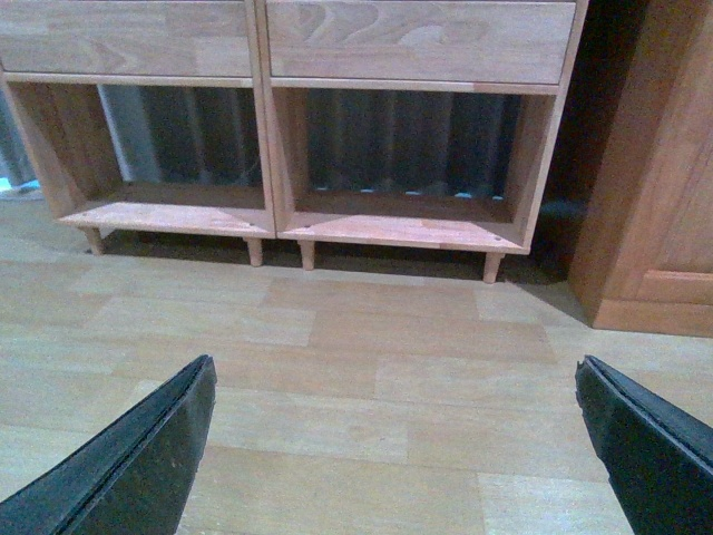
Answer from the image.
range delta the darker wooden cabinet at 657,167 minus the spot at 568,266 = -32.8 centimeters
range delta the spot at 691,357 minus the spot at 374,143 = -40.9 centimeters
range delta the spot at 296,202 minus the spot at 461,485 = 57.8 centimeters
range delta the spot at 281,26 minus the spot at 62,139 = -30.3 centimeters
